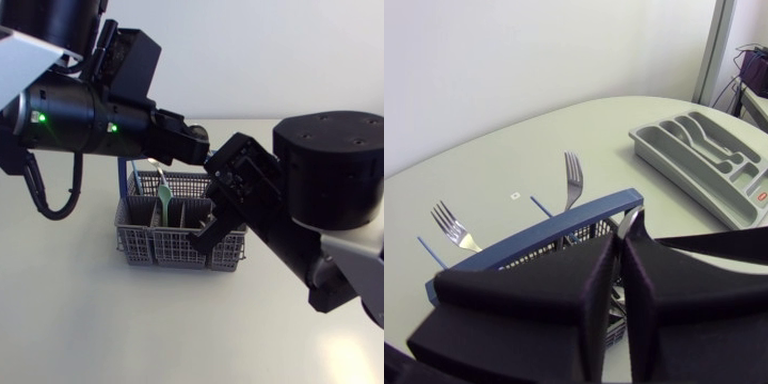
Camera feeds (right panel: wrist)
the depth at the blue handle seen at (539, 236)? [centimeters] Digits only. 19
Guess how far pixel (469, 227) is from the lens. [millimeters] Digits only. 454
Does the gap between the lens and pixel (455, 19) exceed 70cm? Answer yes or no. no
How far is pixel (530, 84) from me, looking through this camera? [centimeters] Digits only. 67
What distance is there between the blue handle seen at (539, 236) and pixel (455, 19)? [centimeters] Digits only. 55
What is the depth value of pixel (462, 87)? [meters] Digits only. 0.56
